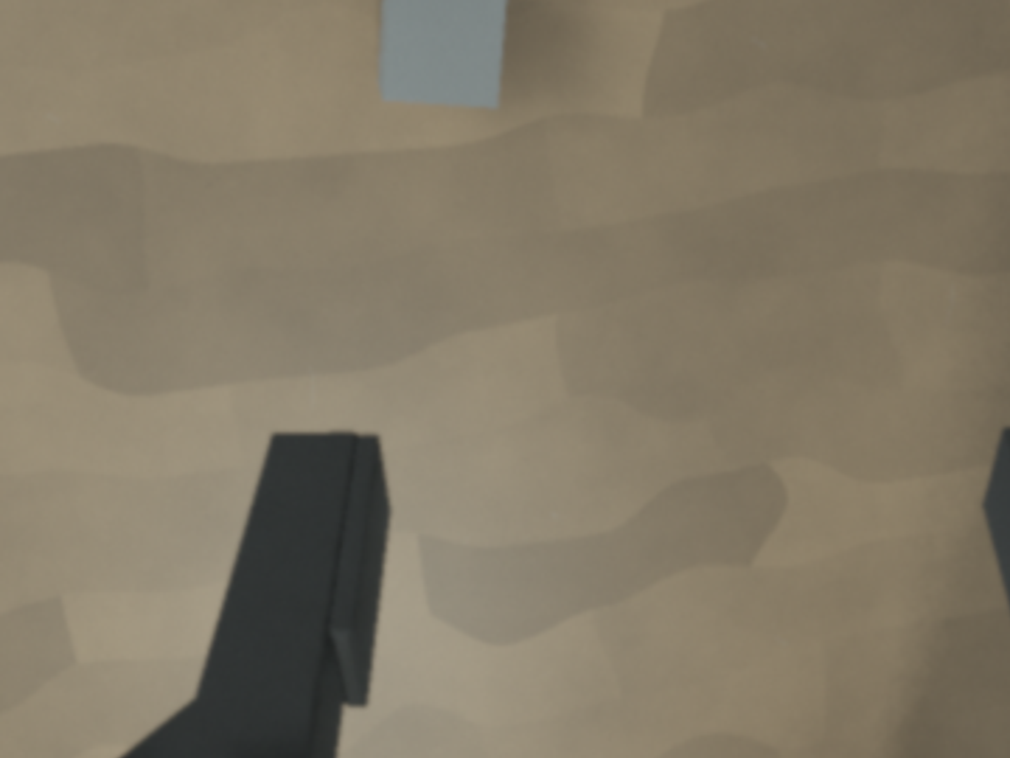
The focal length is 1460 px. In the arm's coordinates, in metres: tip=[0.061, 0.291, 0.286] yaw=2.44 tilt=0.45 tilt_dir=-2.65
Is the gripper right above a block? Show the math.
Block: at (441, 40)
Where the gripper would land: (449, 58)
Gap right in the picture ≈ -0.002 m
Gap up in the picture ≈ 0.005 m
Picture right, in the arm's axes = (cos(yaw), sin(yaw)) = (cos(2.44), sin(2.44)) = (-0.764, 0.645)
Picture up, in the arm's axes = (-sin(yaw), cos(yaw)) = (-0.645, -0.764)
Move = gap right * picture right + gap up * picture up = -0.002 * (-0.764, 0.645) + 0.005 * (-0.645, -0.764) = (-0.002, -0.005) m
Goal = tip + move = (0.061, 0.291) + (-0.002, -0.005) = (0.059, 0.286) m
Distance to move = sqrt((-0.002)^2 + (-0.005)^2) = 0.005 m
Lined up (within 0.02 m)? 0.005 < 0.02, so yes
